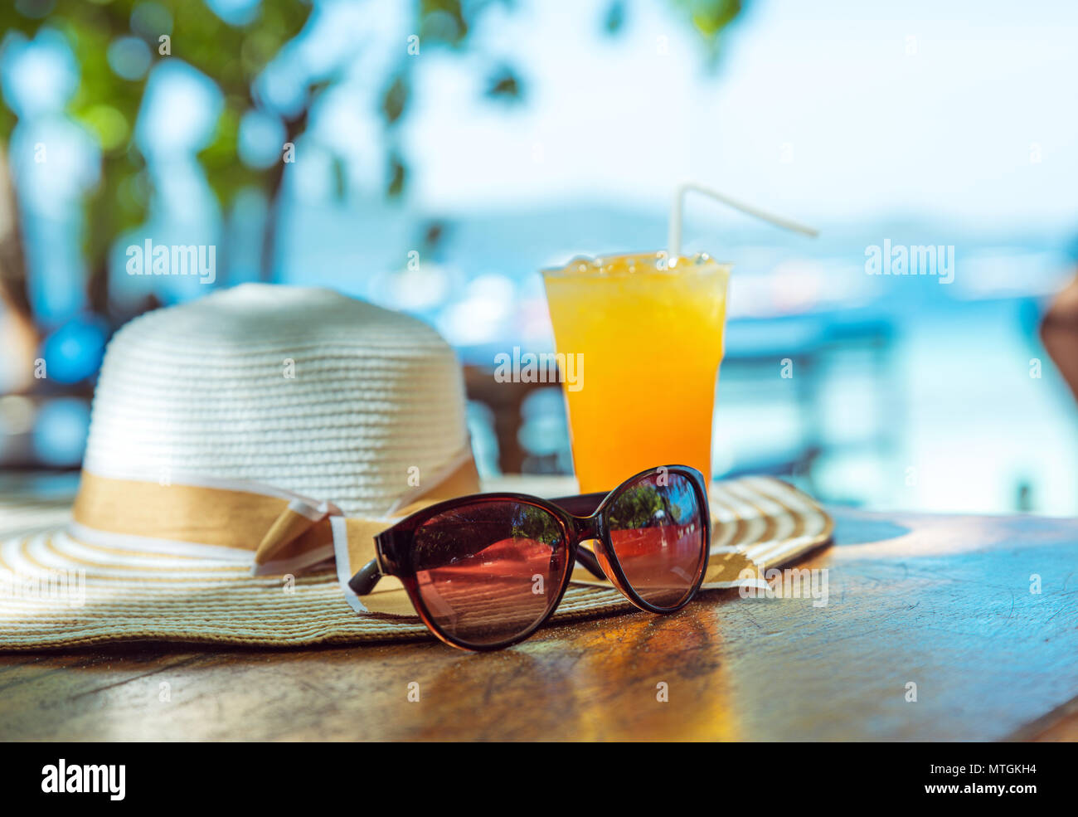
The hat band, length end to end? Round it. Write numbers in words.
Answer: eighteen centimetres
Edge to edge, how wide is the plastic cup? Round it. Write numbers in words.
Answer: eleven centimetres
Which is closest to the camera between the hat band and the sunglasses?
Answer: the sunglasses
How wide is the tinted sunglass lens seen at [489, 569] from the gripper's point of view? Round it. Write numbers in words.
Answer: six centimetres
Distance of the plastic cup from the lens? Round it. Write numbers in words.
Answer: sixty-nine centimetres
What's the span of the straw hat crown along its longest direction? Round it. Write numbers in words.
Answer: seventeen centimetres
